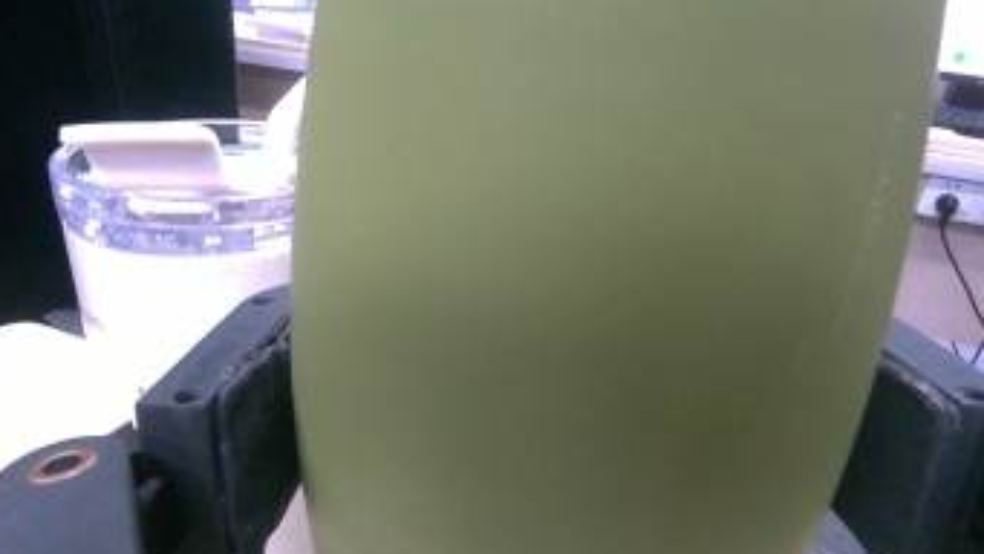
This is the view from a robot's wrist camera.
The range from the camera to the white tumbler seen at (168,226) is 179 mm.
